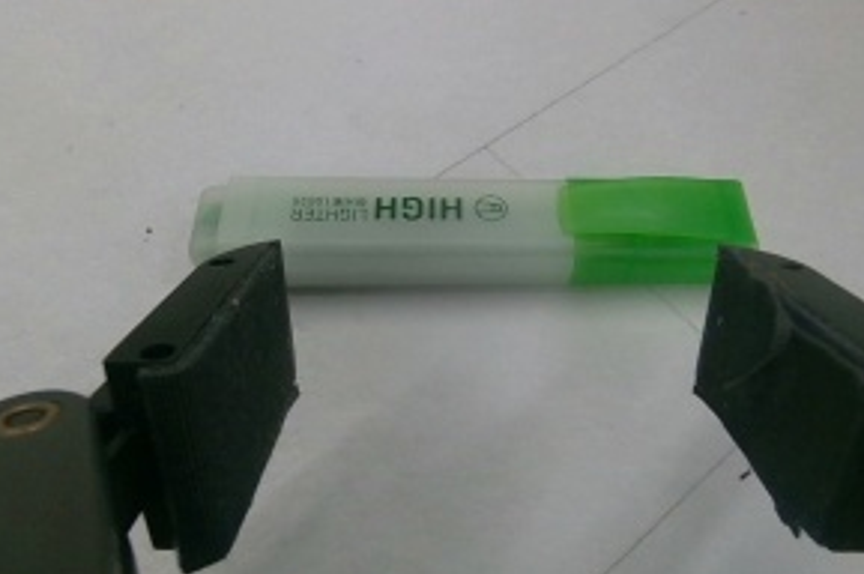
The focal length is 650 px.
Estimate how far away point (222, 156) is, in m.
0.165
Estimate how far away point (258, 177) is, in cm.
14.6
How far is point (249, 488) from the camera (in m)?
0.093
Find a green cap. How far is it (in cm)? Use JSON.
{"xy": [650, 225], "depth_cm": 13.8}
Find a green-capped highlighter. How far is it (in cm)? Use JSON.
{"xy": [372, 231], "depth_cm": 13.8}
